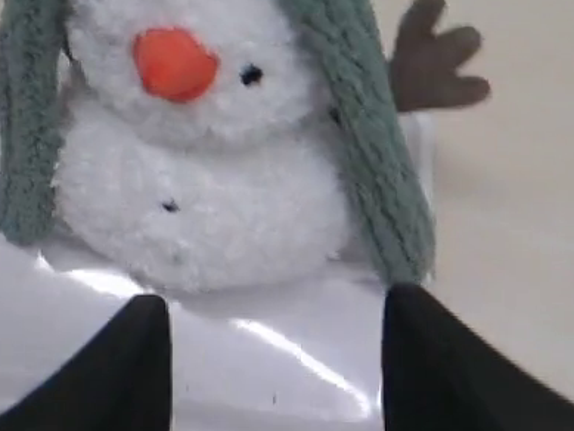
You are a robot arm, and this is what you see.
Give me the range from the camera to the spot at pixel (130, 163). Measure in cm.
about 30 centimeters

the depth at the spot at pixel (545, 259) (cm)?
about 40 centimeters

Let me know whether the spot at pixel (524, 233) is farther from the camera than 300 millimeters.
yes

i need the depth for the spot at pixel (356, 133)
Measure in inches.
about 11 inches

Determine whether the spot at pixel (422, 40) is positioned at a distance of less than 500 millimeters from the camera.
yes

